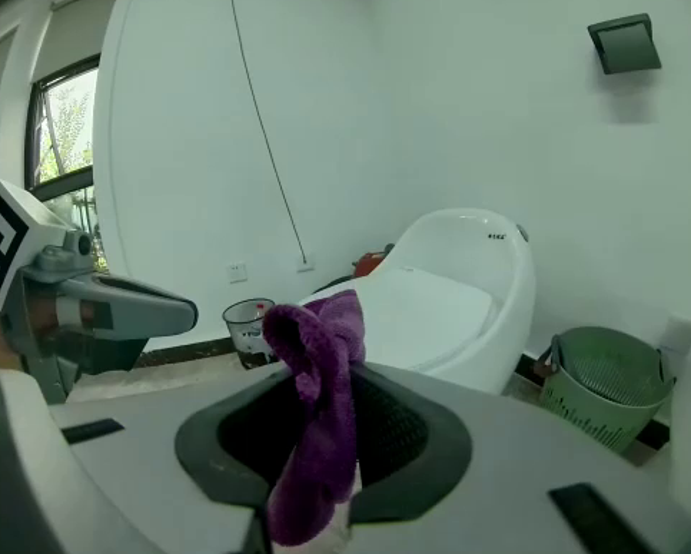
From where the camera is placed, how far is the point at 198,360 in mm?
937

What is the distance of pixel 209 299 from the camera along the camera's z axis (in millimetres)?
918

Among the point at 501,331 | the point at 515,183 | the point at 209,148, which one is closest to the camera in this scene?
the point at 501,331

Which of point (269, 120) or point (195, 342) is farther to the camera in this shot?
point (195, 342)

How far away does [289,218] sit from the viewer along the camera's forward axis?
3.193ft

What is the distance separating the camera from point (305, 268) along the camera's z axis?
3.525 feet

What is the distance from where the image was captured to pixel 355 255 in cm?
116.8

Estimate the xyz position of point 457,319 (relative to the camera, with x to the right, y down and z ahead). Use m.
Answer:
(0.211, 0.083, 0.390)

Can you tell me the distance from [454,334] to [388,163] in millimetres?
1048

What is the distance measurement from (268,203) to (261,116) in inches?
16.58

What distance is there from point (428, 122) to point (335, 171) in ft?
1.70

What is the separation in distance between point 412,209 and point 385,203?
0.15 m

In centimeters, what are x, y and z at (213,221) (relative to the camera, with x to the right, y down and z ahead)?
(-58.4, -24.0, 83.5)

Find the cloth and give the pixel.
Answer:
(314,417)

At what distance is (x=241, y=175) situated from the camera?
2.723 feet

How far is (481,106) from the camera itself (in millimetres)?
606

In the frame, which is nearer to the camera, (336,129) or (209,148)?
(209,148)

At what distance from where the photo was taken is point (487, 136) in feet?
2.11
